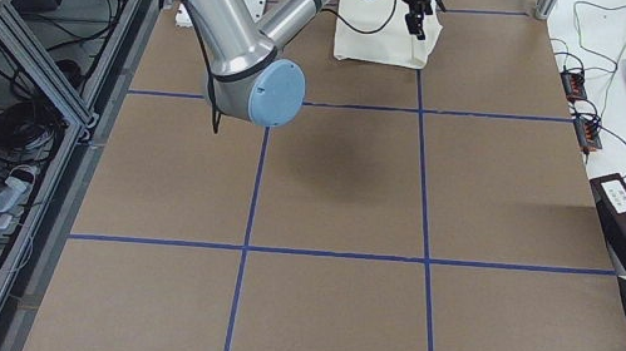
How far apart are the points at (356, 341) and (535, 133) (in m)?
0.684
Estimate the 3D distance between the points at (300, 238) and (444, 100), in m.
0.538
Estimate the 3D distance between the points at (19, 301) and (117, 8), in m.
1.468
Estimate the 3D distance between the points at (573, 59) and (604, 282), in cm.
75.7
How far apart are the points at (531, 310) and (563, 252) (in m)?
0.158
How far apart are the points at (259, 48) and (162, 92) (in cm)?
63.0
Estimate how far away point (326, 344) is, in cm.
91.0
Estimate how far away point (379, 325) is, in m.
0.933
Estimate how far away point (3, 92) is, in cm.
218.0
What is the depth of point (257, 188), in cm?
110.5
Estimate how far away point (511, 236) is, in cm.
103.9
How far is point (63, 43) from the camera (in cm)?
236.1
